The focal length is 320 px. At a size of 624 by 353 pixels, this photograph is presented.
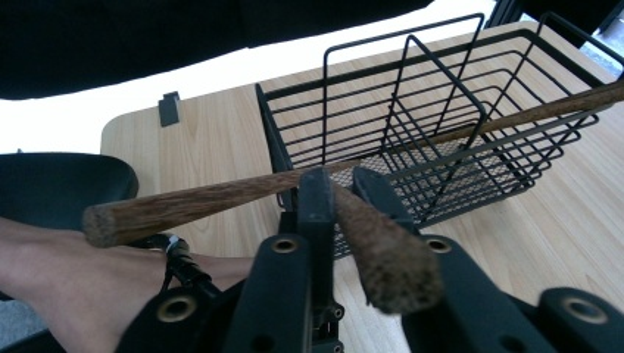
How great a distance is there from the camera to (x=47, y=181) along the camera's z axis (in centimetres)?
29.0

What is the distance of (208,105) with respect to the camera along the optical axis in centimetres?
38.2

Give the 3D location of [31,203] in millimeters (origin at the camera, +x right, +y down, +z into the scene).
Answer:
(-245, 24, 278)

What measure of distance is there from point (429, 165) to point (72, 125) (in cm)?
129.9

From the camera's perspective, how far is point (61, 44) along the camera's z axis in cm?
91.4

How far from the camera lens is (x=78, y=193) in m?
0.283

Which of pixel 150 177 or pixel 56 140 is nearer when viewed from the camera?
pixel 150 177

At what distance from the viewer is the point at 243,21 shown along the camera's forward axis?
105.8 cm

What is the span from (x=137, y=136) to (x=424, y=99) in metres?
0.330

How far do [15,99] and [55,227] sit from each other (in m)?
1.052

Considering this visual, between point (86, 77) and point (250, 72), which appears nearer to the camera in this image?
point (86, 77)

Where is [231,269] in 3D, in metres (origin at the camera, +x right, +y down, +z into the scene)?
(-0.047, 0.055, 0.187)

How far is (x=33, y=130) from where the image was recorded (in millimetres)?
1062

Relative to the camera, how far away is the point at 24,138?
3.522 ft

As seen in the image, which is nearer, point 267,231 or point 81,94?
point 267,231

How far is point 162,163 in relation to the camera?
0.333 metres

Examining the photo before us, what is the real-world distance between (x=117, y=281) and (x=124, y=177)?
142 millimetres
